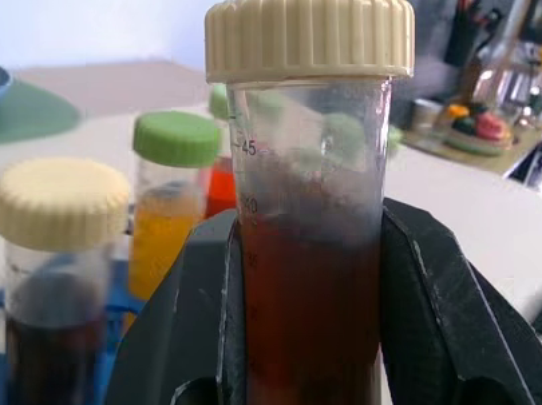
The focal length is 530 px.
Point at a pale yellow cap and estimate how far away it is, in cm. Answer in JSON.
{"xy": [309, 32], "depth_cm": 7.2}
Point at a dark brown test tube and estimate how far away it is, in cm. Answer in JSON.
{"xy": [311, 358], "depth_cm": 8.3}
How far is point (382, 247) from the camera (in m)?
0.09
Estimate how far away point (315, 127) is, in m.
0.08
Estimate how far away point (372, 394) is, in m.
0.09
